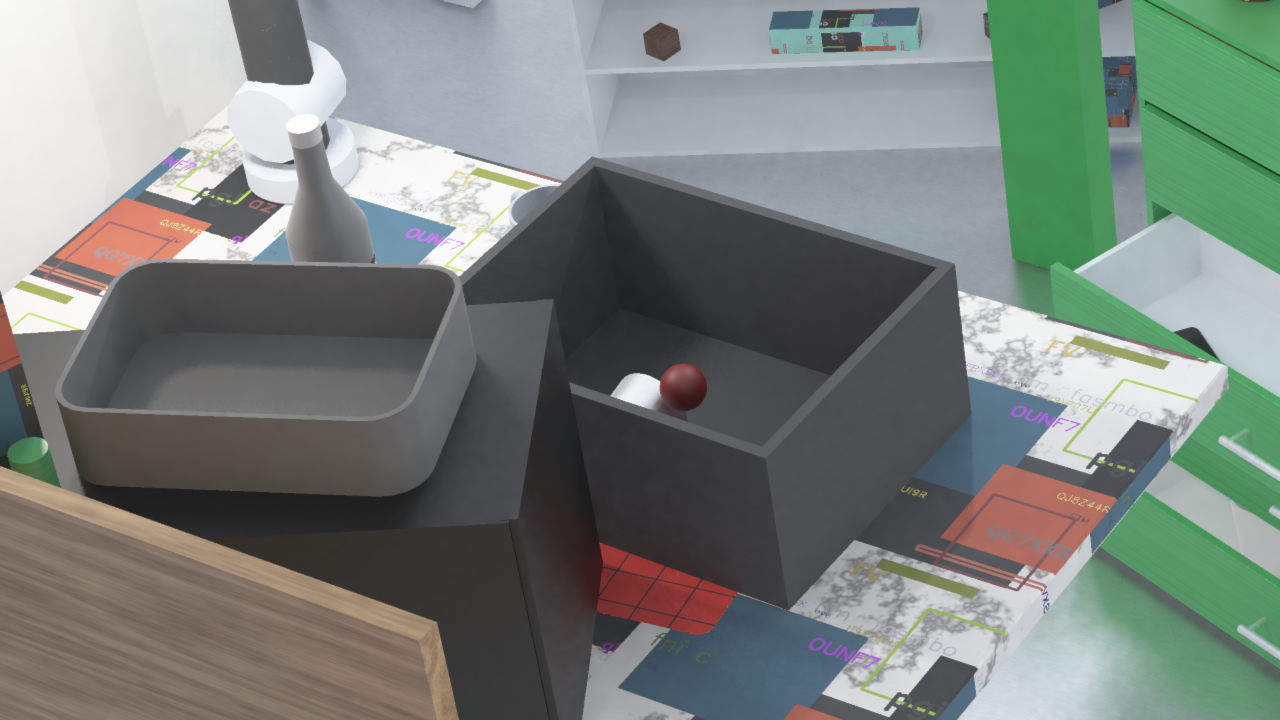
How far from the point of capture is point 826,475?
3.386m

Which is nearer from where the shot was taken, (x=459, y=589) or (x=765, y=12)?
(x=459, y=589)

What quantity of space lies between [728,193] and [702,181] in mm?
52

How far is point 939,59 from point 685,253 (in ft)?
6.145

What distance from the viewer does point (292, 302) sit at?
3289mm

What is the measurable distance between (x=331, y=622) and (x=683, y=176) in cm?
302.7

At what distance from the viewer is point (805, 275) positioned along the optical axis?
11.756ft

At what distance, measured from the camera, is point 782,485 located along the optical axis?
131.04 inches

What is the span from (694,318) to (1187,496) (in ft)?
4.370

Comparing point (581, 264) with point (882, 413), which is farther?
point (581, 264)

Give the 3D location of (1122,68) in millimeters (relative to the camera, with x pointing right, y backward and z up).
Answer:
(677, -5527, 409)

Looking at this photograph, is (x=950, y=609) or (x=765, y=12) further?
(x=765, y=12)

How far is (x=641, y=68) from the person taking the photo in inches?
218.77

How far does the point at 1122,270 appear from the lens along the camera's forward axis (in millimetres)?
4656

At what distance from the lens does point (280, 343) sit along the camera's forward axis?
330.4 centimetres

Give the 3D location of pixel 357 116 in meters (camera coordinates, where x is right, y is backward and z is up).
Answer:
(-0.419, -5.838, 0.361)

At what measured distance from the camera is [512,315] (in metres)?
3.296
